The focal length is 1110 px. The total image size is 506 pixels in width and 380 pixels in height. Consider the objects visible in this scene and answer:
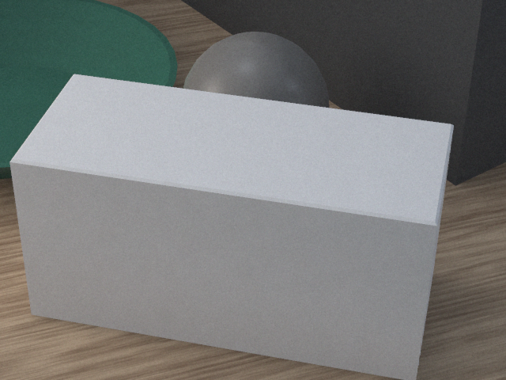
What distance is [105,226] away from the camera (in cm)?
34.0

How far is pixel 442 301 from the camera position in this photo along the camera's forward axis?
14.93 inches

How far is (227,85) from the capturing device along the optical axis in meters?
0.399

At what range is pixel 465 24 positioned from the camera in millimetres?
398

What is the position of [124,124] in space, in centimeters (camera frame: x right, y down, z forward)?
(-4.0, -2.1, 35.0)

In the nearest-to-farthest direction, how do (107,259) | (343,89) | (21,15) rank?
(107,259) → (343,89) → (21,15)

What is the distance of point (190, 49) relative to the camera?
519 millimetres

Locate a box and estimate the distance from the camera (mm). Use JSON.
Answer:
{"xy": [234, 222], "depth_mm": 327}

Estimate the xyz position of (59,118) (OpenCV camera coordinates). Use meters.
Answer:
(-0.061, -0.023, 0.352)

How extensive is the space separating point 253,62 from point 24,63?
14.1cm

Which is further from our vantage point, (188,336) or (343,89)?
(343,89)

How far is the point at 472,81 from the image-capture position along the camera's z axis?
40.7 cm

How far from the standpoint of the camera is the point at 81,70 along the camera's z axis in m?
0.491

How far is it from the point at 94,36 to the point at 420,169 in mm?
214

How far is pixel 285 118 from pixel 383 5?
0.329ft

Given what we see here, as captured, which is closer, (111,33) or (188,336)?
(188,336)

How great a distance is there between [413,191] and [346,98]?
6.13 inches

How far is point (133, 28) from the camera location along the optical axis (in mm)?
489
